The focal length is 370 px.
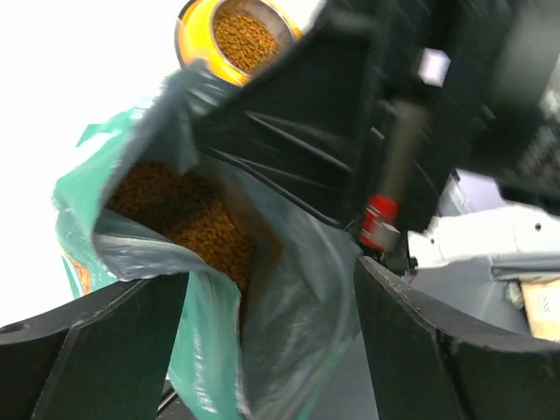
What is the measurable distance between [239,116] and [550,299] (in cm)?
85.4

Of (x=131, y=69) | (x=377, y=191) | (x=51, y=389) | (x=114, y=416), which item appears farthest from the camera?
(x=131, y=69)

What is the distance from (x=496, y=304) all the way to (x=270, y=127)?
816mm

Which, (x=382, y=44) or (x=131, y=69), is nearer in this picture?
(x=382, y=44)

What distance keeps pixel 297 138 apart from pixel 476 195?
75.1 cm

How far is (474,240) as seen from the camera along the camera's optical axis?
0.410 m

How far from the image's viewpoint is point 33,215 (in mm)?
424

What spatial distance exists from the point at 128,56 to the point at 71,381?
1.734 feet

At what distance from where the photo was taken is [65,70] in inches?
18.40

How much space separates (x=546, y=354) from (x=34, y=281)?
0.486 metres

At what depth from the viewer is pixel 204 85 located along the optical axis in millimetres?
143

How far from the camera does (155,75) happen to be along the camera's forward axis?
519 millimetres

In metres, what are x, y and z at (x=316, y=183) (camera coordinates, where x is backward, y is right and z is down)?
(-0.133, 0.013, -0.010)

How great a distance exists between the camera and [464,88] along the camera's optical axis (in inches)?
3.13

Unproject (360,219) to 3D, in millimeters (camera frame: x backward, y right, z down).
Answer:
(-115, 25, 3)

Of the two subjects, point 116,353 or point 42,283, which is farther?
point 42,283

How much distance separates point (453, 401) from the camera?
6.0 cm

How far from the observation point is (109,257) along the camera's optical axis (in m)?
0.109

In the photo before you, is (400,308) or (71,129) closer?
(400,308)

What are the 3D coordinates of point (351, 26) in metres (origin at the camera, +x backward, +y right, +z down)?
(-0.096, 0.019, -0.047)

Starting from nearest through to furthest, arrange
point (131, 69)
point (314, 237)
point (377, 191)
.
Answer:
point (377, 191) → point (314, 237) → point (131, 69)

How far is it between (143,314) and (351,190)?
0.230ft

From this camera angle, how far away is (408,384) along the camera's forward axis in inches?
3.17
